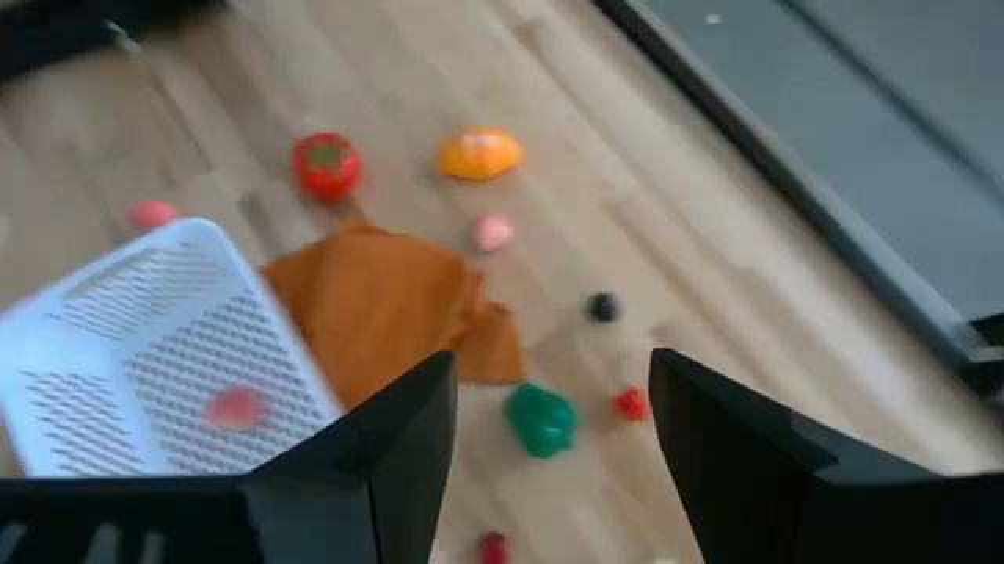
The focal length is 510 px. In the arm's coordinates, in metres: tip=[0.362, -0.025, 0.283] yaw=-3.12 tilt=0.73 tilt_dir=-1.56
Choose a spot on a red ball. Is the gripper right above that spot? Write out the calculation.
Red ball: pixel (629, 401)
Where the gripper would land: (522, 446)
Error right in the picture ≈ 0.082 m
Error up in the picture ≈ 0.033 m
Picture right, in the arm's axes = (cos(yaw), sin(yaw)) = (cos(-3.12), sin(-3.12)) = (-1.000, -0.022)
Picture up, in the arm's axes = (-sin(yaw), cos(yaw)) = (0.022, -1.000)
Move = error right * picture right + error up * picture up = 0.082 * (-1.000, -0.022) + 0.033 * (0.022, -1.000) = (-0.081, -0.035) m
New position = tip + move = (0.362, -0.025) + (-0.081, -0.035) = (0.281, -0.060) m
Distance to move = sqrt((-0.081)^2 + (-0.035)^2) = 0.088 m
Lined up (within 0.02 m)? 0.088 >= 0.02, so no
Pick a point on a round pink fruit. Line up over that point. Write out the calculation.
Round pink fruit: pixel (493, 234)
Where the gripper would land: (522, 446)
Error right in the picture ≈ -0.023 m
Error up in the picture ≈ 0.167 m
Picture right, in the arm's axes = (cos(yaw), sin(yaw)) = (cos(-3.12), sin(-3.12)) = (-1.000, -0.022)
Picture up, in the arm's axes = (-sin(yaw), cos(yaw)) = (0.022, -1.000)
Move = error right * picture right + error up * picture up = -0.023 * (-1.000, -0.022) + 0.167 * (0.022, -1.000) = (0.027, -0.166) m
New position = tip + move = (0.362, -0.025) + (0.027, -0.166) = (0.389, -0.191) m
Distance to move = sqrt(0.027^2 + (-0.166)^2) = 0.168 m
Lined up to begin with (within 0.02 m)? 0.168 >= 0.02, so no
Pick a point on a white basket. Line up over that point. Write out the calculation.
White basket: pixel (159, 328)
Where the gripper would land: (522, 446)
Error right in the picture ≈ -0.276 m
Error up in the picture ≈ 0.084 m
Picture right, in the arm's axes = (cos(yaw), sin(yaw)) = (cos(-3.12), sin(-3.12)) = (-1.000, -0.022)
Picture up, in the arm's axes = (-sin(yaw), cos(yaw)) = (0.022, -1.000)
Move = error right * picture right + error up * picture up = -0.276 * (-1.000, -0.022) + 0.084 * (0.022, -1.000) = (0.278, -0.078) m
New position = tip + move = (0.362, -0.025) + (0.278, -0.078) = (0.640, -0.103) m
Distance to move = sqrt(0.278^2 + (-0.078)^2) = 0.289 m
Lined up to begin with (within 0.02 m)? 0.289 >= 0.02, so no
